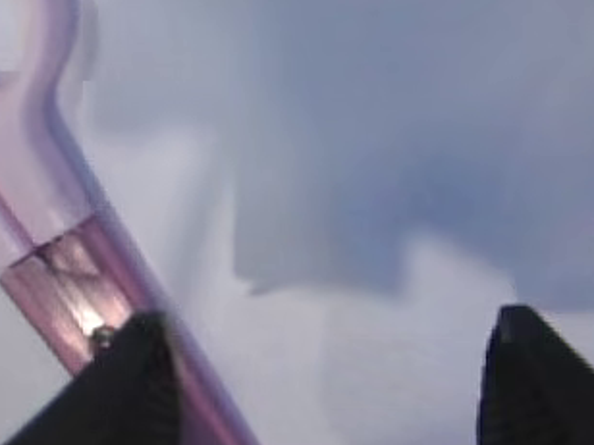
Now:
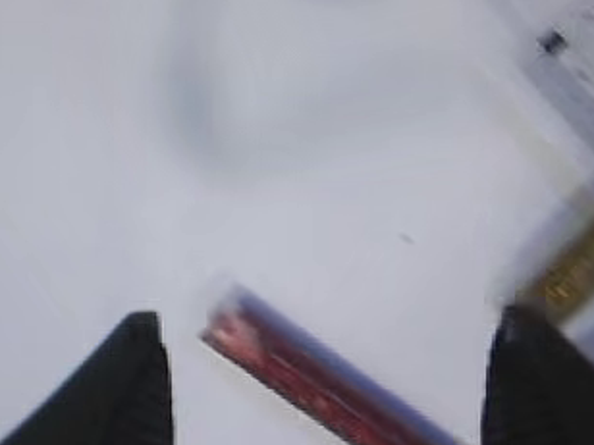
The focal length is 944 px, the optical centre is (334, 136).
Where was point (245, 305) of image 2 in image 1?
out of view
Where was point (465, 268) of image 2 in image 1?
out of view
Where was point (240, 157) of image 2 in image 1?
out of view
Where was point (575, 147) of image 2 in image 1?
out of view
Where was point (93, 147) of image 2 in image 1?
out of view
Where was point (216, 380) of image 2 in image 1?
out of view
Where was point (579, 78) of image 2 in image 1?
out of view
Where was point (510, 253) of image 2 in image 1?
out of view
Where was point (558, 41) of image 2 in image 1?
out of view
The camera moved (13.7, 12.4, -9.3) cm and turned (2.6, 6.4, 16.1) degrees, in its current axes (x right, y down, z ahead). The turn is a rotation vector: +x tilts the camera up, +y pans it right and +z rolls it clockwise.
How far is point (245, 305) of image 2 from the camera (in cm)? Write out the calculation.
In image 1: out of view, so can't triangulate
Estimated depth ≈ 27.4 cm
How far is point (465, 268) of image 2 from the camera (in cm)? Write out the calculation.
In image 1: out of view, so can't triangulate
Estimated depth ≈ 27.3 cm
